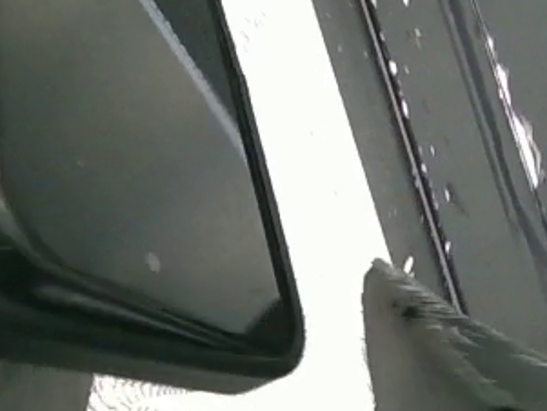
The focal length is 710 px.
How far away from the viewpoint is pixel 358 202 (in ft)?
1.422

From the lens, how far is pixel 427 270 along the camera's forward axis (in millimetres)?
435

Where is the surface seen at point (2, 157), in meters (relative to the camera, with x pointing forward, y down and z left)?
(0.071, -0.005, 0.028)

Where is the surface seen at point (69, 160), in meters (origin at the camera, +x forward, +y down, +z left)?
(0.081, -0.005, 0.024)

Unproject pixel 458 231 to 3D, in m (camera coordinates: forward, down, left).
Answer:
(0.431, 0.016, -0.111)

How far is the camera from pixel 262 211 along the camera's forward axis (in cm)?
12.7

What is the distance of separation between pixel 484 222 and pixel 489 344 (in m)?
0.344

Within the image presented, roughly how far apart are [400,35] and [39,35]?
0.379 meters

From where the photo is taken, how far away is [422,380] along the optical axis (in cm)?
10.2

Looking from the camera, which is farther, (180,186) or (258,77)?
(258,77)

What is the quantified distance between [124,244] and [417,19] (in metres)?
0.388

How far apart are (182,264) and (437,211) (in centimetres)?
35.4

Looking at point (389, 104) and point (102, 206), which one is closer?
point (102, 206)

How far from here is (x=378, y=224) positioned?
433 mm

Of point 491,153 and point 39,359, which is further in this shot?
point 491,153

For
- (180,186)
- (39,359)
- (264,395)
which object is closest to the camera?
(39,359)

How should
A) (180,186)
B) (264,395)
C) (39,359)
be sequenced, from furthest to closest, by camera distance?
1. (264,395)
2. (180,186)
3. (39,359)

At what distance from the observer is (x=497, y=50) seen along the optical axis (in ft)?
1.432

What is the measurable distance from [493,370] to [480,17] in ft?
1.269

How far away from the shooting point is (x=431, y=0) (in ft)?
1.444

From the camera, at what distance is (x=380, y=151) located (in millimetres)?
438

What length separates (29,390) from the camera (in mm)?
95

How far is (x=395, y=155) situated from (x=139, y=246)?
0.363 meters
